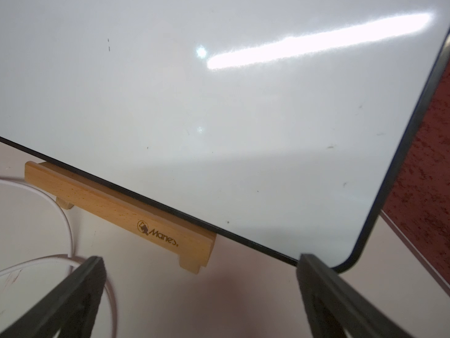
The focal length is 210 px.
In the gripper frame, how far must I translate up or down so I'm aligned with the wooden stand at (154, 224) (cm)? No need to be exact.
Go 4 cm down.

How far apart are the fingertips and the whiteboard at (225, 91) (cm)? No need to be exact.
That's about 11 cm.

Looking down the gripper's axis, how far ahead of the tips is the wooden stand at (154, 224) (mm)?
60 mm in the pointing direction.

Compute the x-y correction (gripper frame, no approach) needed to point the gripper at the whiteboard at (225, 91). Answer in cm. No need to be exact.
Go 2 cm right and 6 cm up.

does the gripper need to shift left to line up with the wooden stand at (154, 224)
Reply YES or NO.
YES

